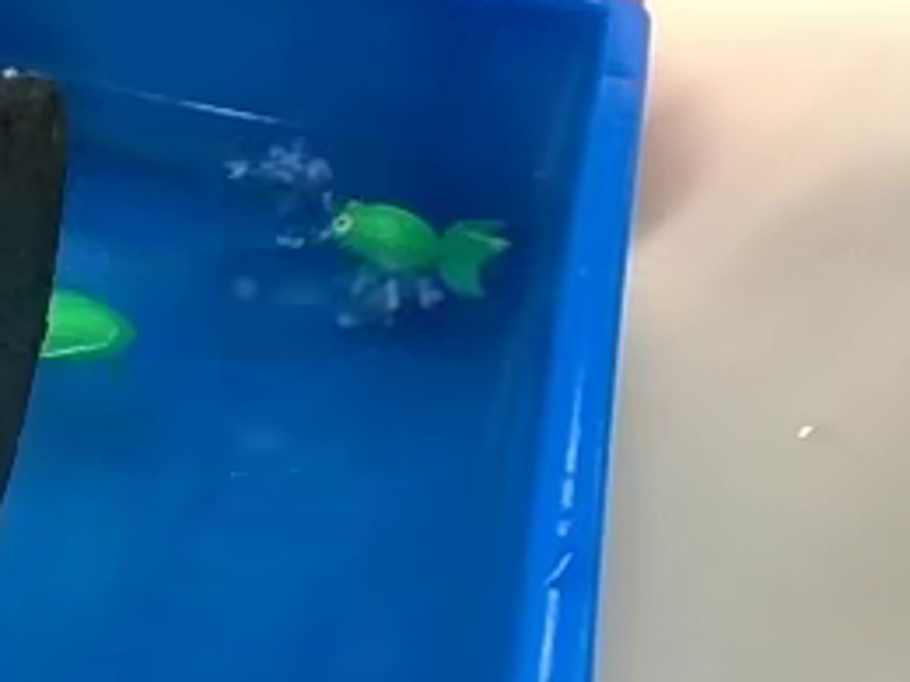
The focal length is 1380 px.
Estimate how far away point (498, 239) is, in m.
0.314
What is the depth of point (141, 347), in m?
0.283
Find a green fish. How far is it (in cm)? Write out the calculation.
Location: (386, 236)
Edge pixels: (329, 235), (491, 260)
Size in the image = sqrt((491 - 329)^2 + (260 - 235)^2) = 164 px
True size: about 3.7 cm
Depth = focal length * true size / size in the image = 1380 * 3.7 / 164 = 31.1 cm
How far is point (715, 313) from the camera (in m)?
0.330
